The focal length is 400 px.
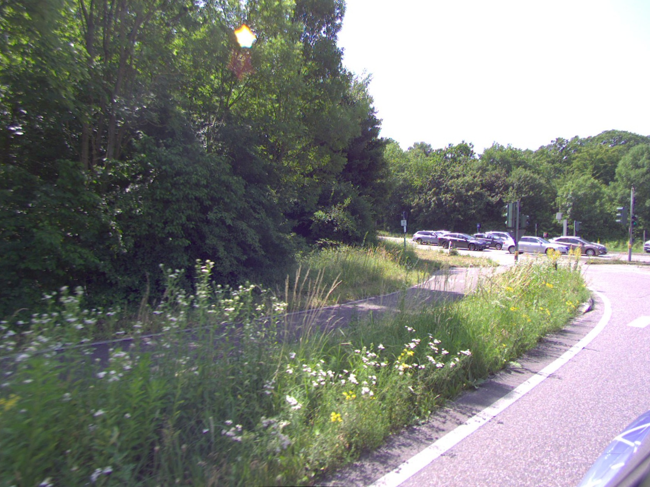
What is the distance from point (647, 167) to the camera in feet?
183

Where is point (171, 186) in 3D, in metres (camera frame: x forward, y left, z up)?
(7.90, 3.08, 1.10)

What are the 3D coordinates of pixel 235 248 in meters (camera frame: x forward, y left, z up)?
(9.77, 2.20, -0.13)

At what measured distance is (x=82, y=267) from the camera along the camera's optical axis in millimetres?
7074

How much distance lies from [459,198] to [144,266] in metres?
61.7

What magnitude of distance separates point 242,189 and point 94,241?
154 inches

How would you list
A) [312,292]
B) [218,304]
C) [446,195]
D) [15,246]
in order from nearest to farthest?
[15,246]
[218,304]
[312,292]
[446,195]

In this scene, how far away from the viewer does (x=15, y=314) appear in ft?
20.5

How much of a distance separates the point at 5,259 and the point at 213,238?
12.1ft

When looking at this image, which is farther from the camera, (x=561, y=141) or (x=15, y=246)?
(x=561, y=141)

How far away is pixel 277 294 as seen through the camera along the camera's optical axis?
32.9 feet

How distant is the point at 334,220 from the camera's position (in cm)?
1854

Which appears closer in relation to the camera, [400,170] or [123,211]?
[123,211]

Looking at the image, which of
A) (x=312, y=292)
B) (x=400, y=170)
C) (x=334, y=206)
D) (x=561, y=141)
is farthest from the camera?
(x=561, y=141)

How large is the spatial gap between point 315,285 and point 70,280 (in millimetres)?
6087

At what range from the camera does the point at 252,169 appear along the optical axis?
10725 millimetres

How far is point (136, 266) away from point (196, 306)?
4.75 feet

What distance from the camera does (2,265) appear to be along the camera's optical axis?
21.5 feet

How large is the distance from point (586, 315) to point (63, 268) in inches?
399

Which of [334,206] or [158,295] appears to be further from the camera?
[334,206]

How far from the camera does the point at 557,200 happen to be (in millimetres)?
64251

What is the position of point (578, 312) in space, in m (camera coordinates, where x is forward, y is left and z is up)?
(8.48, -5.14, -1.34)

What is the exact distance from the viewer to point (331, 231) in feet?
60.8
